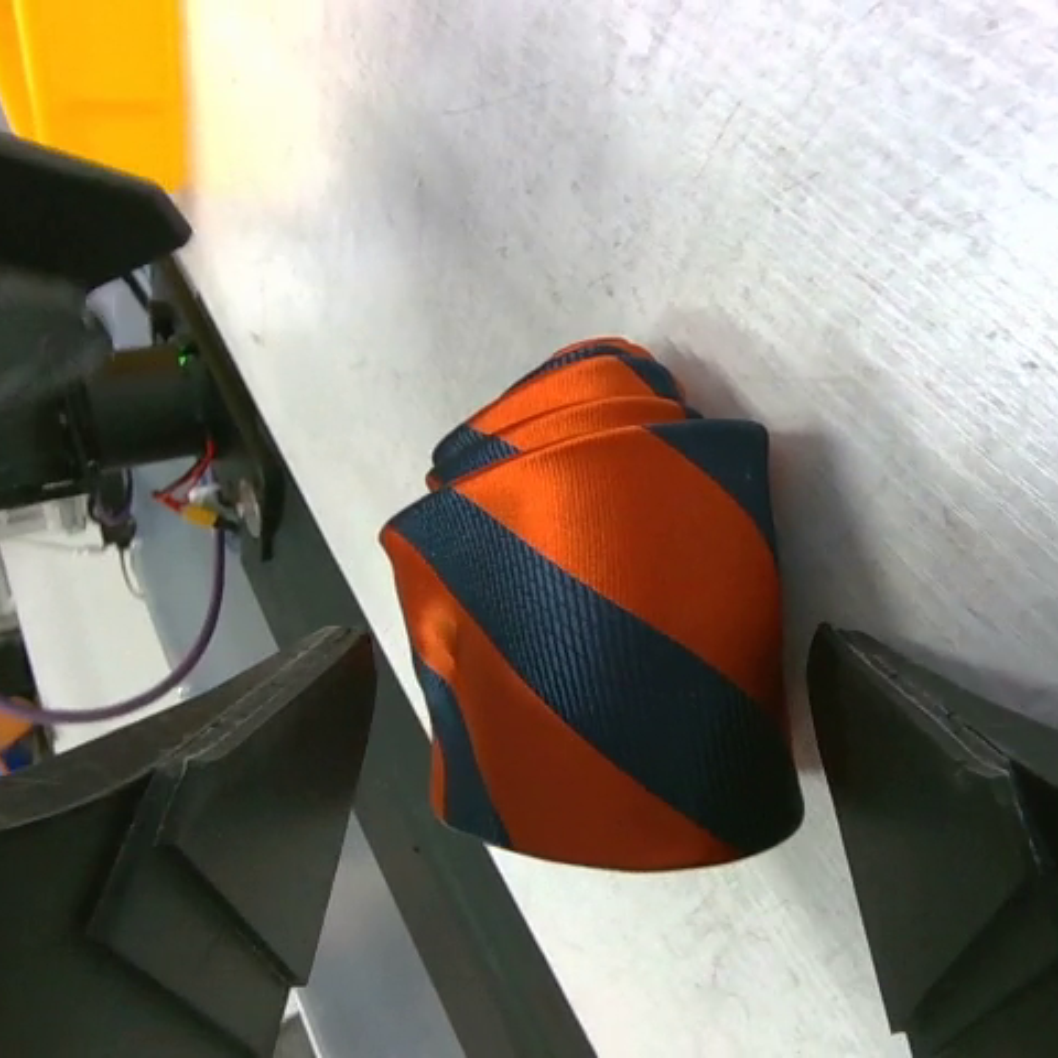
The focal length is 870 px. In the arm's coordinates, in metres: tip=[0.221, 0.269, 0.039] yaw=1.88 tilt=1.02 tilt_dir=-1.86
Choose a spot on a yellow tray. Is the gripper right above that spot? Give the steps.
Yellow tray: at (84, 71)
Spot straight below the gripper: (575, 635)
Offset right in the picture ~ -0.363 m
Offset up in the picture ~ 0.120 m
Picture right, in the arm's axes = (cos(yaw), sin(yaw)) = (cos(1.88), sin(1.88)) = (-0.304, 0.953)
Picture up, in the arm's axes = (-sin(yaw), cos(yaw)) = (-0.953, -0.304)
Move = offset right * picture right + offset up * picture up = -0.363 * (-0.304, 0.953) + 0.120 * (-0.953, -0.304) = (-0.004, -0.382) m
New position = tip + move = (0.221, 0.269) + (-0.004, -0.382) = (0.217, -0.113) m
Length of the move = sqrt((-0.004)**2 + (-0.382)**2) = 0.382 m
Lined up (within 0.02 m)? 0.382 >= 0.02, so no
